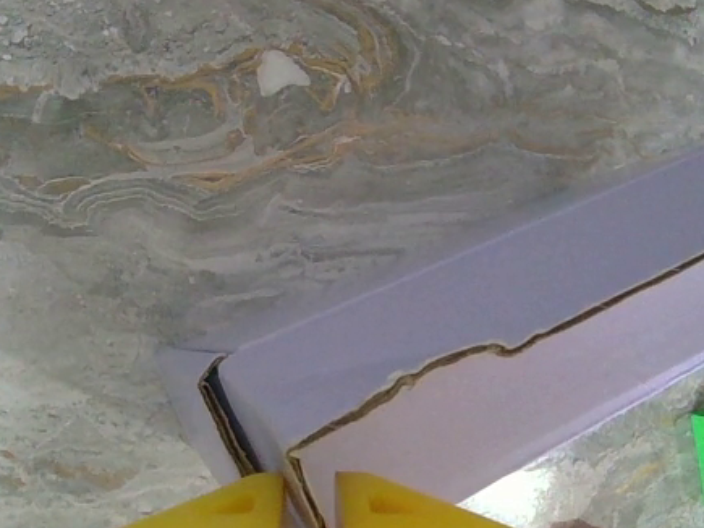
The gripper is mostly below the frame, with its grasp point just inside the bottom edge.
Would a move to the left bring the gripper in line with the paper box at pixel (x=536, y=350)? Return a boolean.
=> false
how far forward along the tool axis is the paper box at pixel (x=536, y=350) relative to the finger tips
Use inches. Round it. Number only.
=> 1
